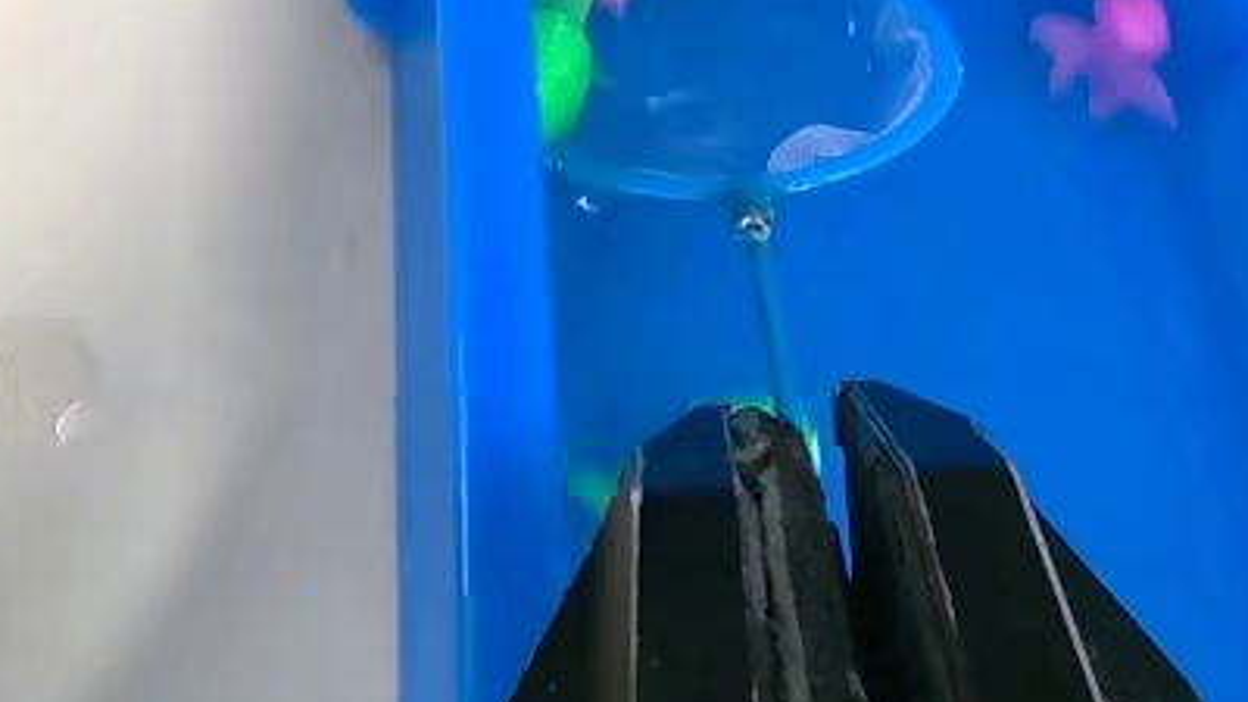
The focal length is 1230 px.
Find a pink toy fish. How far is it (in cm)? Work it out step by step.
Location: (1115, 51)
Opposite edges: (1051, 58), (1166, 50)
Size in the image = sqrt((1166 - 1051)^2 + (58 - 50)^2) = 115 px
Real size ≈ 2.5 cm
Distance from the camera = focal length * real size / size in the image = 1230 * 2.5 / 115 = 26.7 cm
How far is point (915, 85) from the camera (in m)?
0.212
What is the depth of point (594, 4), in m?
0.209
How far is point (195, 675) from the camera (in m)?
0.166
